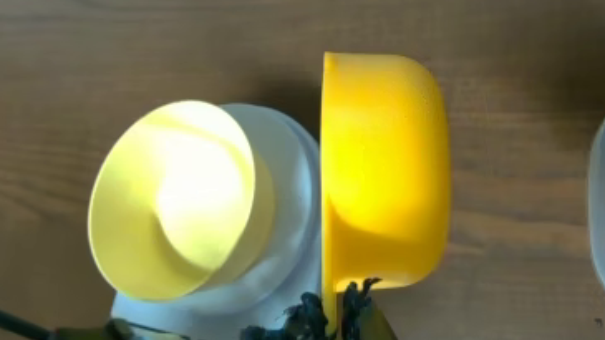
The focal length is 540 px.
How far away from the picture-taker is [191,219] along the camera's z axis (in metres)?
0.354

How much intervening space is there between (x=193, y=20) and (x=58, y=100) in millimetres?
159

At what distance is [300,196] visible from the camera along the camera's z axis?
32.9 cm

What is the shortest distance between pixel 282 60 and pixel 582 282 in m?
0.257

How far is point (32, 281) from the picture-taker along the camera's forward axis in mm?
460

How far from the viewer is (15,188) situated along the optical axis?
0.508 metres

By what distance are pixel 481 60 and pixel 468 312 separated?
0.159m

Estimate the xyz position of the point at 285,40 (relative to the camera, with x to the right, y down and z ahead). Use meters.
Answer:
(-0.013, -0.102, 0.421)

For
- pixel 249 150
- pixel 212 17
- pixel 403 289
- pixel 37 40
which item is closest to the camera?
pixel 249 150

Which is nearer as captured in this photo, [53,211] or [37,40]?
[53,211]

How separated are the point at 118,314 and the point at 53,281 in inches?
3.96

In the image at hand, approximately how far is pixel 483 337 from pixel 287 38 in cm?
25.7

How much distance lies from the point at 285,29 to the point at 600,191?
273mm

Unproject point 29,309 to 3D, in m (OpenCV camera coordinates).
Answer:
(-0.225, 0.114, 0.451)

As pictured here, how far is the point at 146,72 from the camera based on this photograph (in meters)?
0.479

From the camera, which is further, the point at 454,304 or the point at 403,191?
the point at 454,304

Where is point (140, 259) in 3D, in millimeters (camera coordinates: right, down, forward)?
(-101, 56, 340)

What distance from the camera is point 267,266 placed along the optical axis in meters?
0.322

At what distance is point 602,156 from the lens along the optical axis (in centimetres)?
22.8

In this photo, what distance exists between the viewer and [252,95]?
41.8 centimetres

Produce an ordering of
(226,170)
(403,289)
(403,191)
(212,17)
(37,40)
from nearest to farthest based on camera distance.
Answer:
(403,191)
(403,289)
(226,170)
(212,17)
(37,40)

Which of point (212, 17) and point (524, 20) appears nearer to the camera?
point (524, 20)

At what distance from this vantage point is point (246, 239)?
0.292 m
